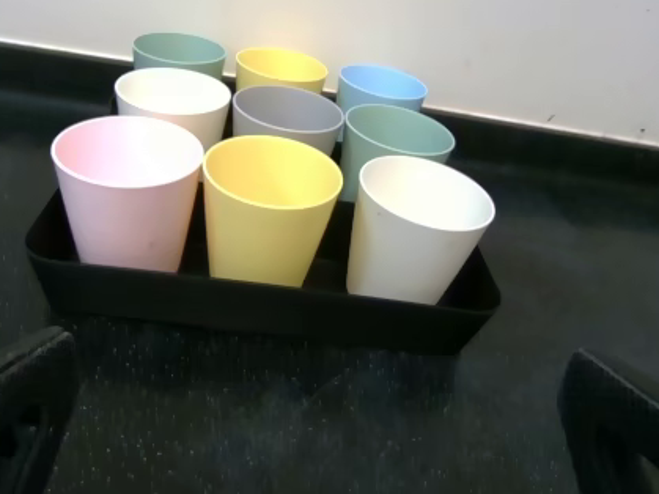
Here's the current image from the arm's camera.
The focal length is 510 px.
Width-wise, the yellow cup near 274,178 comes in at 0.064 m.
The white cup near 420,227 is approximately 0.065 m in width.
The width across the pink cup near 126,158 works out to 0.065 m.
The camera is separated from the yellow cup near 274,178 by 0.305 m.
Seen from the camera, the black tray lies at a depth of 0.271 m.
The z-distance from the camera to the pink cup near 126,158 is 0.293 m.
